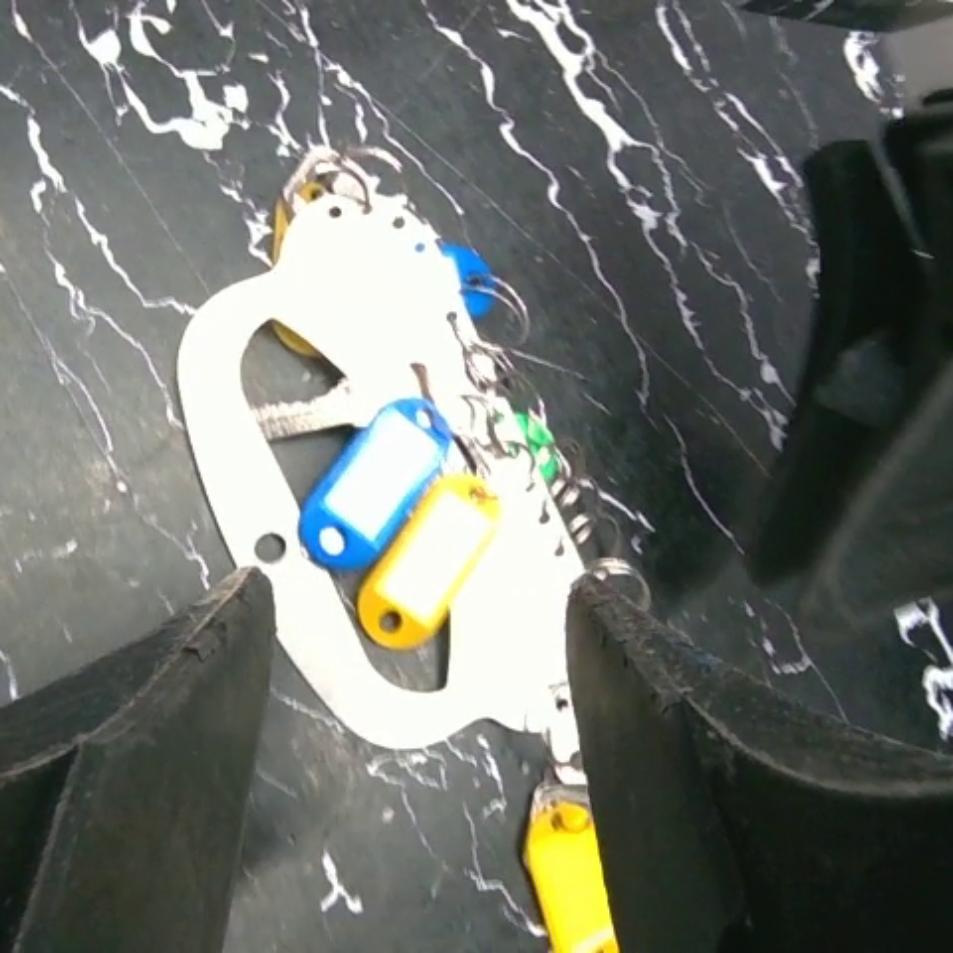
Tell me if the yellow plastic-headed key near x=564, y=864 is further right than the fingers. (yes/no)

Yes.

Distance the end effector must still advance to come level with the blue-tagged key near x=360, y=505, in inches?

About 2 inches.

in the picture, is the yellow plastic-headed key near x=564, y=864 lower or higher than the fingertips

Lower.

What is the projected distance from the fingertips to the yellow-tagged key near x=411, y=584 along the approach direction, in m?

About 0.04 meters.

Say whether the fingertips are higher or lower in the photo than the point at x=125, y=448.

Lower.

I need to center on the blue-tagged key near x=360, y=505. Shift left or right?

Left.

